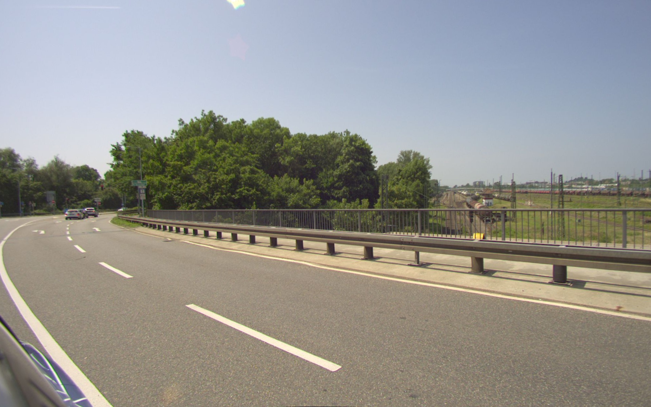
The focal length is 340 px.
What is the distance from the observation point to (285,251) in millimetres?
9777

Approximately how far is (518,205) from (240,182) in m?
34.7

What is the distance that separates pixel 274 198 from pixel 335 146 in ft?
98.2

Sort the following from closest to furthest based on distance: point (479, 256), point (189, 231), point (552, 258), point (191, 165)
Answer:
point (552, 258) < point (479, 256) < point (189, 231) < point (191, 165)

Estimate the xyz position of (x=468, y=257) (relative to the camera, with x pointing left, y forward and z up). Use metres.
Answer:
(-3.28, 7.50, -1.19)

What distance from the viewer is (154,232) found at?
61.5 feet

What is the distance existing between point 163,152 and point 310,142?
3319 centimetres

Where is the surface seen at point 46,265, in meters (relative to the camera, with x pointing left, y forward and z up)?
(6.66, 8.21, -1.49)

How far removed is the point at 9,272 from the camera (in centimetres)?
733

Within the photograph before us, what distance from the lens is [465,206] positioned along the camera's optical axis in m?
9.30

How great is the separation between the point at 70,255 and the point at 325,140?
61.5m

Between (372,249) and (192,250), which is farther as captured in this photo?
(192,250)

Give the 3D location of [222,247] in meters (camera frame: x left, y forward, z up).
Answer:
(3.36, 11.62, -1.49)

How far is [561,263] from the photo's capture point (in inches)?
219

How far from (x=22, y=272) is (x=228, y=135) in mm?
52313

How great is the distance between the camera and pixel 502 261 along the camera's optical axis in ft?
22.8

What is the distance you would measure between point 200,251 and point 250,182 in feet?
95.3

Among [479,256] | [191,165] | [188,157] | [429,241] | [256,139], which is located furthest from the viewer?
[256,139]

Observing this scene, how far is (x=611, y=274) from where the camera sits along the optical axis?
18.5ft

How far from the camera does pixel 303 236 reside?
9.63 metres

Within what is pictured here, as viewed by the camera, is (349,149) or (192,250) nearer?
(192,250)

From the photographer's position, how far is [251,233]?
12.1 m

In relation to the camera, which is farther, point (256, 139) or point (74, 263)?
point (256, 139)
